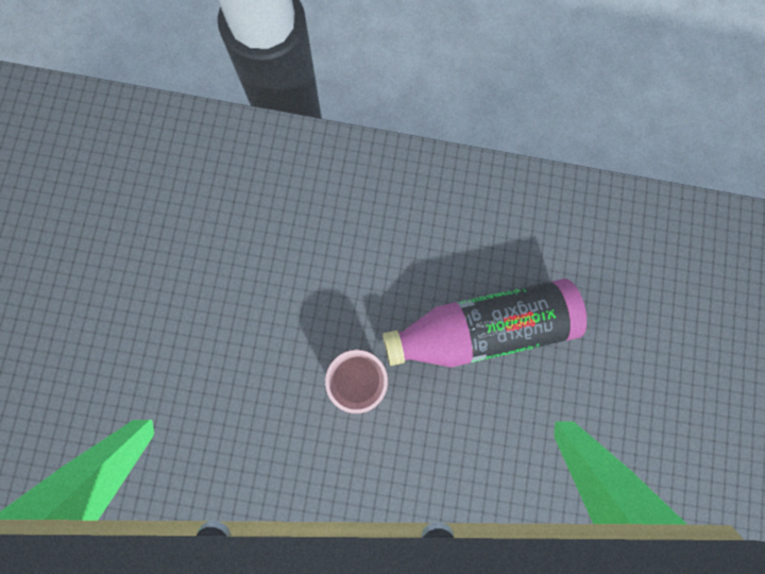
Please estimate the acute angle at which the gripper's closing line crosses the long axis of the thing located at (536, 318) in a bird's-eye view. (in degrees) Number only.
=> 13
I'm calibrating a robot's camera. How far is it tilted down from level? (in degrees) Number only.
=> 81
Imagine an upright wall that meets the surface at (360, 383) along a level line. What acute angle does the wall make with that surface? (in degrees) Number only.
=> 90
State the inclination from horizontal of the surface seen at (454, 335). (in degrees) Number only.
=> 4
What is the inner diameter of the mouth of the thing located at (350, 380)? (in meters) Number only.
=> 0.047
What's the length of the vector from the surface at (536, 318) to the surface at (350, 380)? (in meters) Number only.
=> 0.178
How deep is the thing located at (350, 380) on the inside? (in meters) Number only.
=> 0.048
